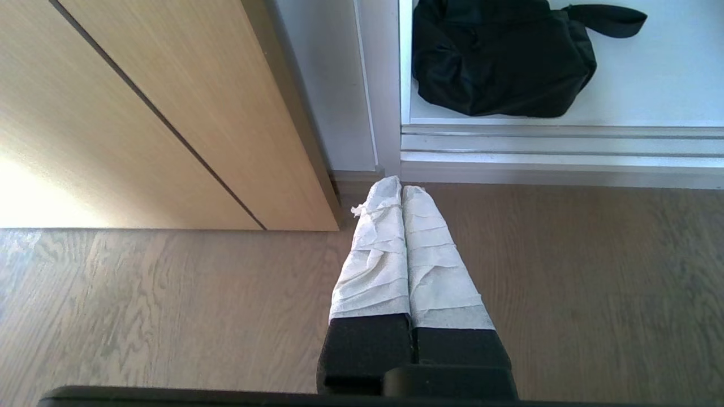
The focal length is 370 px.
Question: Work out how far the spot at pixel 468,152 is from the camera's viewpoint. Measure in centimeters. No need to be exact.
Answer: Roughly 76 cm from the viewpoint.

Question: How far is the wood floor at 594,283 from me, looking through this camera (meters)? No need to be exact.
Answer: 0.69 m.

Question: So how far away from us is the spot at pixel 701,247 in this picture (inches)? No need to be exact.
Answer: 28 in.

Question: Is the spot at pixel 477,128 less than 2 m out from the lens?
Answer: yep

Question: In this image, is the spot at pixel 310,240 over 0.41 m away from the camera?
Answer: yep

